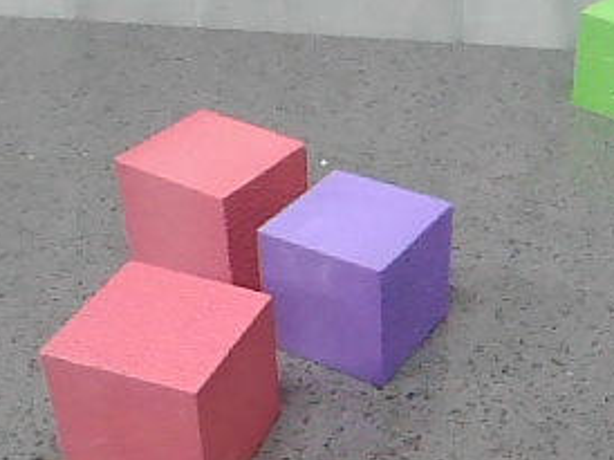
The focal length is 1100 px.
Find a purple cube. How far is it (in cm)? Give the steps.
Location: (357, 268)
Opposite edges: (326, 365), (380, 182)
Size in the image = sqrt((380 - 326)**2 + (365 - 182)**2) = 191 px
True size ~ 8.2 cm
Depth = focal length * true size / size in the image = 1100 * 8.2 / 191 = 47.2 cm
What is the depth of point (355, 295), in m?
0.439
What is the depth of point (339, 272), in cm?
43.7
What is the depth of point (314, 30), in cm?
76.0
